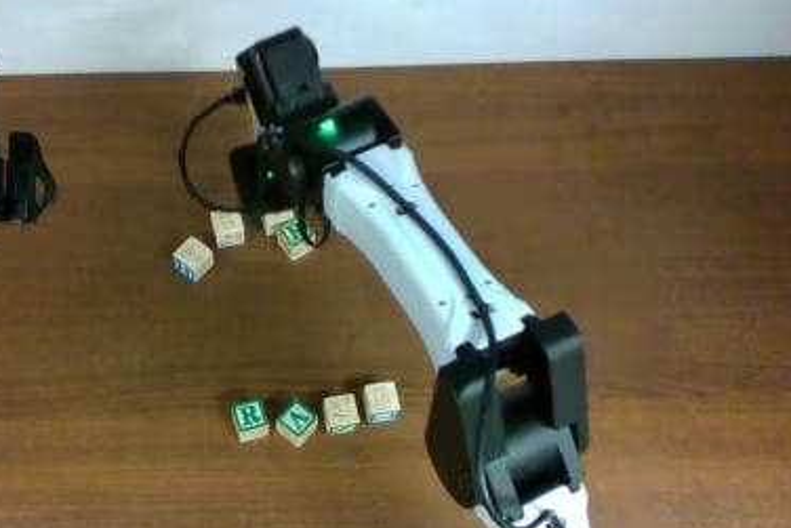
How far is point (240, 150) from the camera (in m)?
0.863
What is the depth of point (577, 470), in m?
0.636
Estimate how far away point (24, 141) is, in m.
0.707
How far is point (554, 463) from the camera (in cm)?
63.6
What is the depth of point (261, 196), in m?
0.871
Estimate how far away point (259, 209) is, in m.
0.871
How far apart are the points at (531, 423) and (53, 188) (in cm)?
41.3
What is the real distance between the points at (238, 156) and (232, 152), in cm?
0.7
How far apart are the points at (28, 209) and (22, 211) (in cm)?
0.5
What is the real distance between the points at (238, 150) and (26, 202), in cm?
23.4
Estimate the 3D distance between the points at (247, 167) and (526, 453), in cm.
38.3
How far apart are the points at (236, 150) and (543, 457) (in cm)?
40.0
